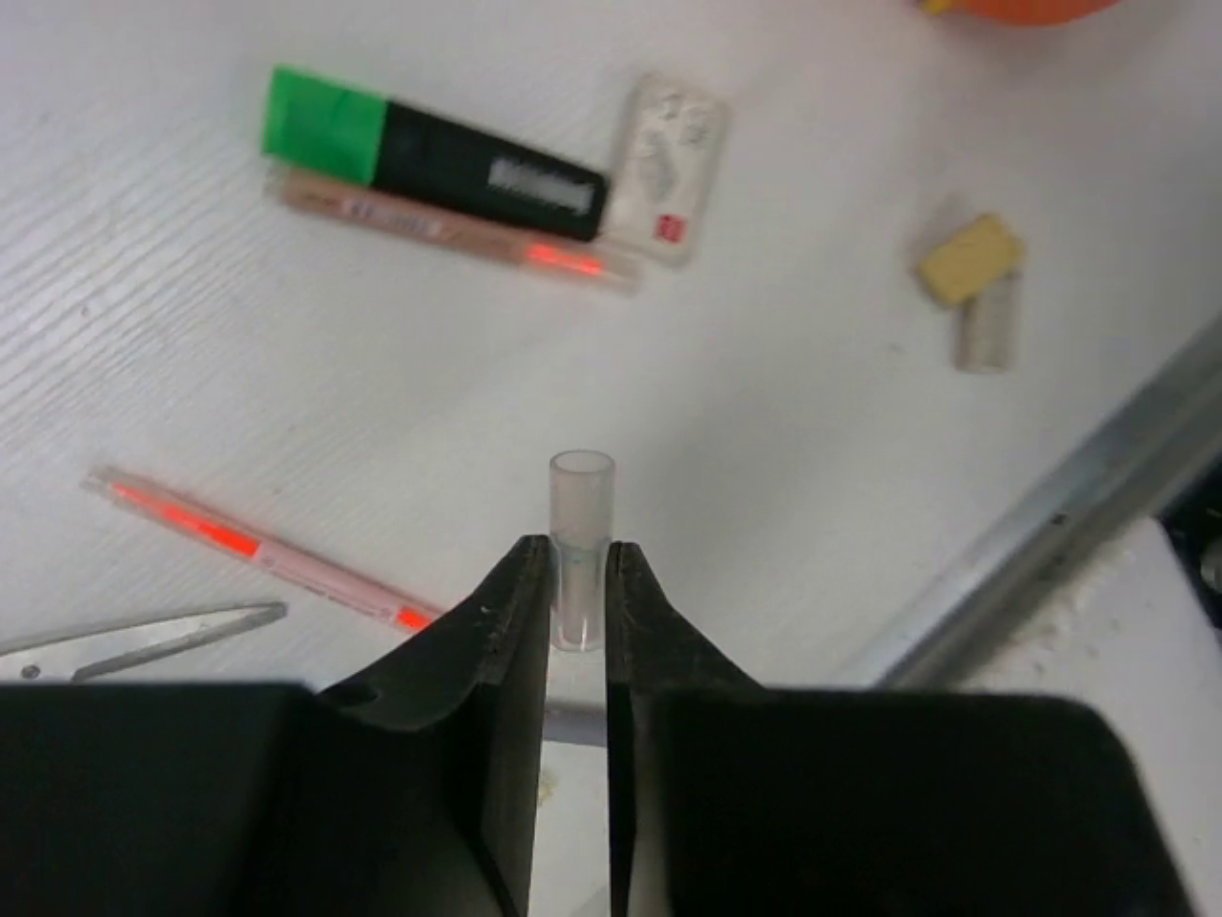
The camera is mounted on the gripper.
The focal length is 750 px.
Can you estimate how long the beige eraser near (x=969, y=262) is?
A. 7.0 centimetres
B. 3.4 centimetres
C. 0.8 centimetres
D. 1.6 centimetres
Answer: B. 3.4 centimetres
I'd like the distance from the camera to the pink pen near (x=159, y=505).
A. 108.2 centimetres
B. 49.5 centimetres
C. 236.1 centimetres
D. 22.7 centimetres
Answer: D. 22.7 centimetres
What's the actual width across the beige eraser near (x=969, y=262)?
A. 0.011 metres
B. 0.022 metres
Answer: B. 0.022 metres
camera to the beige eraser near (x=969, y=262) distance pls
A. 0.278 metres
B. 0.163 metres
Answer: A. 0.278 metres
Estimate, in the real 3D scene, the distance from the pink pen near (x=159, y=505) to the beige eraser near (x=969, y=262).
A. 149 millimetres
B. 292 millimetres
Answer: B. 292 millimetres
